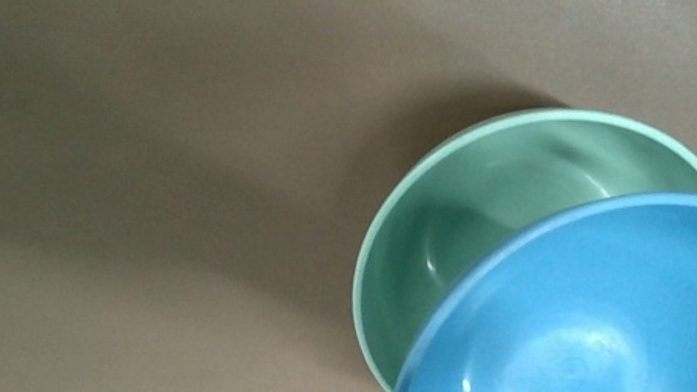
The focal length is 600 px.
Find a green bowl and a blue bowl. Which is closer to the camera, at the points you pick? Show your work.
Green bowl: at (471, 216), depth ≈ 23.8 cm
Blue bowl: at (642, 383), depth ≈ 18.2 cm
Compare the depths: 18.2 < 23.8
Answer: blue bowl
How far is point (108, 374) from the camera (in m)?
0.28
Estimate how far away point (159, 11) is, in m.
0.22
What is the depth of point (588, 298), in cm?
17.7
